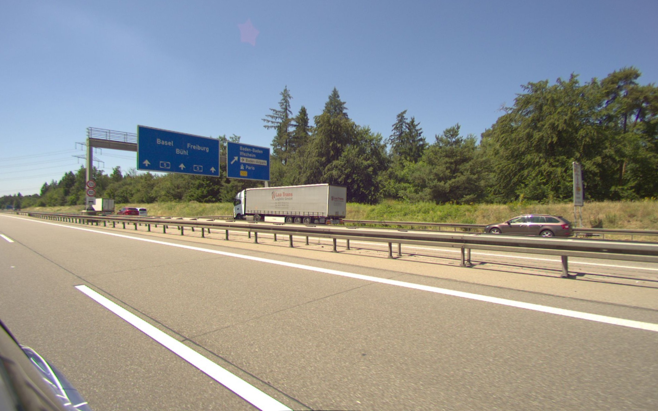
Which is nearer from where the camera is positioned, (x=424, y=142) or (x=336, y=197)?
(x=336, y=197)

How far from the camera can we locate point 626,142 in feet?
110

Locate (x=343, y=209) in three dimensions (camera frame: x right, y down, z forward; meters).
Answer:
(1.76, 0.42, 30.13)

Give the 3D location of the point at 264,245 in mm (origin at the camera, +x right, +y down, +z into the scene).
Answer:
(-2179, 1465, 12558)

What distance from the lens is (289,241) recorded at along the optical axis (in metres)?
14.4

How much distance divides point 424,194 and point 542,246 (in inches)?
1407

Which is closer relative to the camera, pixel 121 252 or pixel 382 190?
pixel 121 252

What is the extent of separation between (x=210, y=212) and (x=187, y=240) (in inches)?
1846

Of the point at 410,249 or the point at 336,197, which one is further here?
the point at 336,197

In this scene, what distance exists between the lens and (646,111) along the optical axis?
36.4 meters

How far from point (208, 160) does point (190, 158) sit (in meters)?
2.27

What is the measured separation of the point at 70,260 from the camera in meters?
9.47

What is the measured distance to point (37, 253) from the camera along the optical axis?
10.8m

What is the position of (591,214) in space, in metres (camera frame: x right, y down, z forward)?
(18.76, 0.67, 23.99)

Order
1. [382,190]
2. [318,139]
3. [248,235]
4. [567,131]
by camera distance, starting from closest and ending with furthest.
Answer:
[248,235]
[567,131]
[382,190]
[318,139]

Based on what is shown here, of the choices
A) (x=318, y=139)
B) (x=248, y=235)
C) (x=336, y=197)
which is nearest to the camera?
(x=248, y=235)

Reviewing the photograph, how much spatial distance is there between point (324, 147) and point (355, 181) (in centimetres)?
818

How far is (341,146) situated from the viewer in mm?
60539

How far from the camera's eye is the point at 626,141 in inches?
1454

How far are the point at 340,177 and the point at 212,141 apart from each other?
22.8 m

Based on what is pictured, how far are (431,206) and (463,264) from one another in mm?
25811

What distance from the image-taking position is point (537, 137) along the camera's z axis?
35398 millimetres

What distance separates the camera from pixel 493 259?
9310mm
